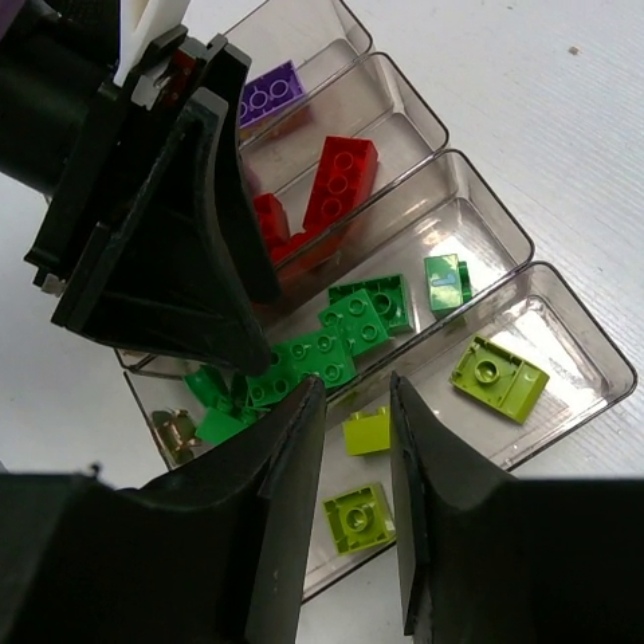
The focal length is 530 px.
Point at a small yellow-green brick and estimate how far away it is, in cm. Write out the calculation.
Position in the image: (368, 431)
Endpoints: (365, 412), (369, 454)
Size in the image = √((369 - 365)² + (454 - 412)²) = 42 px
Physical size ≈ 2.3 cm
Depth = focal length × physical size / size in the image = 530 × 2.3 / 42 = 29.0 cm
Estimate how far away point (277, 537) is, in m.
0.088
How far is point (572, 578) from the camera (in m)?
0.030
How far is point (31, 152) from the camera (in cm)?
17.8
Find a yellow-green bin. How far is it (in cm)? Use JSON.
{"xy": [621, 362], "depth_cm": 24.6}
